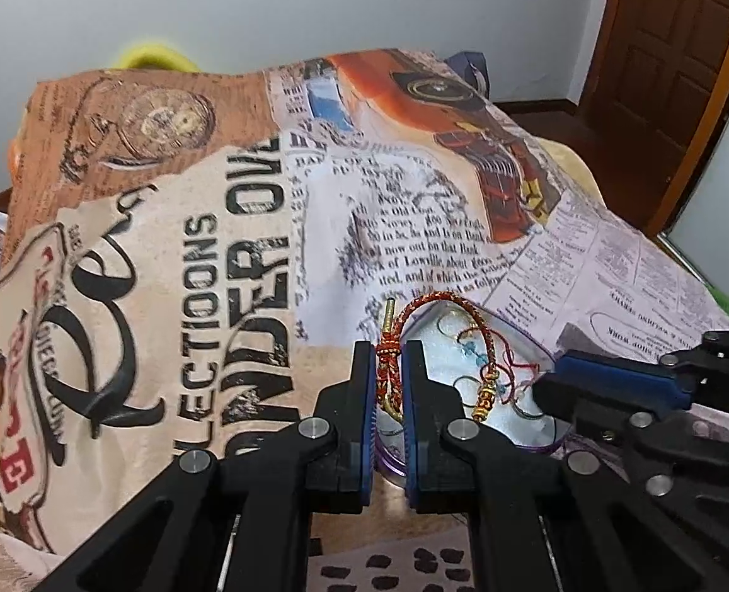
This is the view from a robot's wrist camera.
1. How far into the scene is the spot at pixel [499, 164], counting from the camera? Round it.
~0.34 m
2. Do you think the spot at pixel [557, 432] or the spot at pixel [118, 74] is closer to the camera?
the spot at pixel [557, 432]
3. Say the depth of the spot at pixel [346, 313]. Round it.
~0.22 m
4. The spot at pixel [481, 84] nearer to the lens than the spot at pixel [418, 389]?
no
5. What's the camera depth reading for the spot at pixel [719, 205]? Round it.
~0.77 m
